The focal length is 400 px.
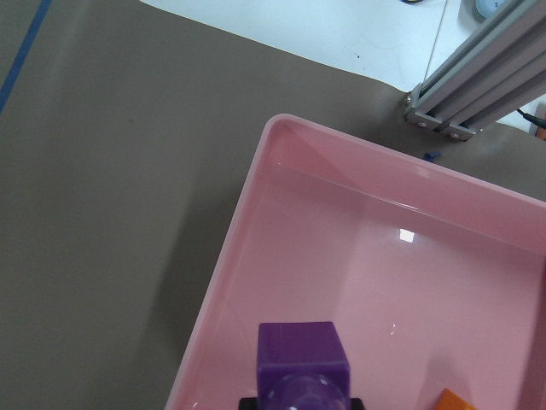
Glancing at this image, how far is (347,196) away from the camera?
375 mm

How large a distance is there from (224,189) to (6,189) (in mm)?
198

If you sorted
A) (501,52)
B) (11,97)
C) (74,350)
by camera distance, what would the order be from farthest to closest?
(11,97) → (74,350) → (501,52)

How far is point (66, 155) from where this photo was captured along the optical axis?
14.44 inches

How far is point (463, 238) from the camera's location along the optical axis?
37.6cm

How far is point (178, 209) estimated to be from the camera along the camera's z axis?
36.5 centimetres

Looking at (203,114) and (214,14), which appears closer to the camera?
(203,114)

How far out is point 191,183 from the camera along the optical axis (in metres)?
0.369

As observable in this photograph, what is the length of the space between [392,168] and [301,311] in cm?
15.0

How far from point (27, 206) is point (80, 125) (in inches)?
3.42

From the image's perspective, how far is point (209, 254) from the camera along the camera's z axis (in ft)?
1.184

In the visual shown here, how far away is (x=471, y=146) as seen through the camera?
15.33 inches

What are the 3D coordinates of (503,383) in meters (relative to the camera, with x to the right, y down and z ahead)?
(0.210, 0.160, 0.359)

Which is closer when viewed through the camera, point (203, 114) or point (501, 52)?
point (501, 52)

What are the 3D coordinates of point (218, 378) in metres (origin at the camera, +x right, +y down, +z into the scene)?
(-0.048, 0.149, 0.346)

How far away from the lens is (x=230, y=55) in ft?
1.278

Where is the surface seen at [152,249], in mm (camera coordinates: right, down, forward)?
(-109, 38, 359)

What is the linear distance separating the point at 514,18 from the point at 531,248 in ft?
0.769

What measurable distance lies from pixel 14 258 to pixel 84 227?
0.066m

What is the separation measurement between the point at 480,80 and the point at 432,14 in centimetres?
29.7

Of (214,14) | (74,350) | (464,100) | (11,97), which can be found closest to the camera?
(464,100)

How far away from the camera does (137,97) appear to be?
1.242 ft
